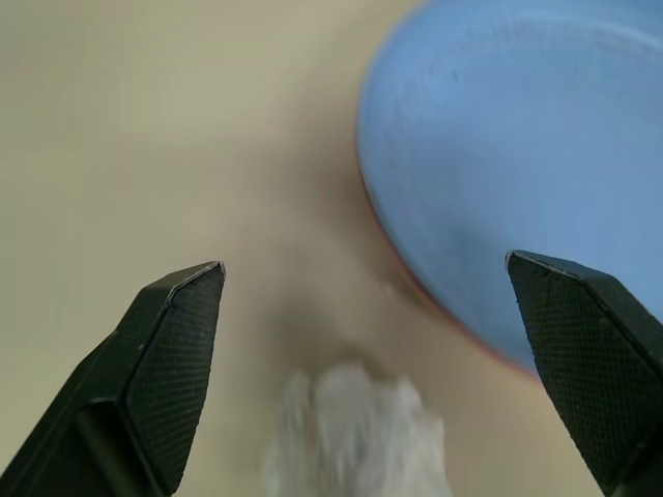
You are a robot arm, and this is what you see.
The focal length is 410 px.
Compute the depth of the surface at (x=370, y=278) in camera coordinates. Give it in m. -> 0.161
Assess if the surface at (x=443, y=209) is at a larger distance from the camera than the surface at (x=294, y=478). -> Yep
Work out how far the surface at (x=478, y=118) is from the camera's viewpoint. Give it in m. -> 0.179
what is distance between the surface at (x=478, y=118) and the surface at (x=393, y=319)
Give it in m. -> 0.097
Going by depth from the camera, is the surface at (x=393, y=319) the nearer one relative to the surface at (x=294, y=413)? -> Nope
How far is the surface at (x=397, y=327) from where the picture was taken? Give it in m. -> 0.152
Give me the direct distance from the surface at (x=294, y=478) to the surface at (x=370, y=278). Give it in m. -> 0.074
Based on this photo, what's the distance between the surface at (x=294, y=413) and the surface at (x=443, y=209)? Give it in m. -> 0.095
